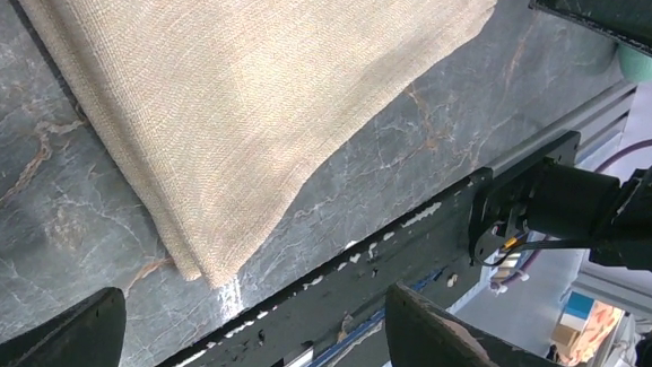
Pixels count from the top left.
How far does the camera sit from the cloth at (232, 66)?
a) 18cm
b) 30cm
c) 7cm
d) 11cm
a
